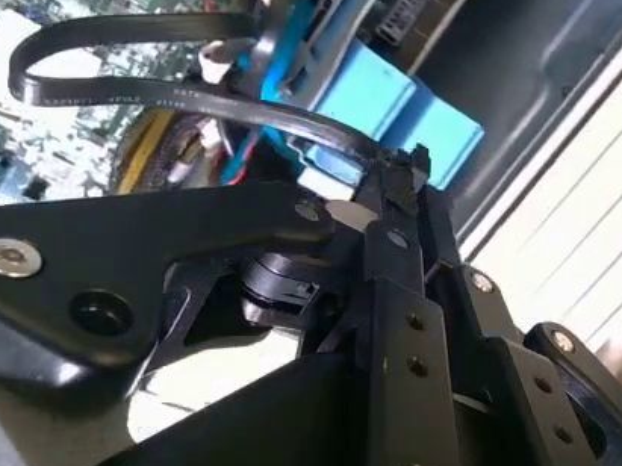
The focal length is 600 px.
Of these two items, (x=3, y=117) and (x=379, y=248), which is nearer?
(x=379, y=248)

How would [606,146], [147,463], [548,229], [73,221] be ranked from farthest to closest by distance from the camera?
1. [548,229]
2. [606,146]
3. [73,221]
4. [147,463]

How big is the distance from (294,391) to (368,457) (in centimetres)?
1.7

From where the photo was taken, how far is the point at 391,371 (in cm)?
7.8

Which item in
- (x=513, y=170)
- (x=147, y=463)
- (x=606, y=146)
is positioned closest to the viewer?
(x=147, y=463)

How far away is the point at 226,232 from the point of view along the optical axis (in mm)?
96

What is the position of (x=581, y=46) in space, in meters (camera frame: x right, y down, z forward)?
(0.093, -0.064, 0.196)

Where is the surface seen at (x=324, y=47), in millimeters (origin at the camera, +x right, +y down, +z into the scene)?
(5, -62, 202)

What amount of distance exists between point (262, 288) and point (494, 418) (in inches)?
1.75

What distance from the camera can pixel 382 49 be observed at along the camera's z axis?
181mm

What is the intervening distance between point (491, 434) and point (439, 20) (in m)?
0.135

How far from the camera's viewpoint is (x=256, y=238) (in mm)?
99

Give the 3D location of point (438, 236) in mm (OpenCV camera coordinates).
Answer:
(29, 1, 132)

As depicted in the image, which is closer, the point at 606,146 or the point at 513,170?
the point at 513,170

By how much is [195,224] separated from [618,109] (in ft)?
1.160

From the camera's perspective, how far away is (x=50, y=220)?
82 mm

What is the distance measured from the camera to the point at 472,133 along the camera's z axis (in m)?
0.192

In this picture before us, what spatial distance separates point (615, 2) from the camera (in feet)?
0.619

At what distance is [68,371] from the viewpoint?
0.067 meters

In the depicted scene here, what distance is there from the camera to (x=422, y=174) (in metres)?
0.151

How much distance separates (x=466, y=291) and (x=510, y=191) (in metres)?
0.090

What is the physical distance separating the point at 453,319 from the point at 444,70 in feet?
0.598
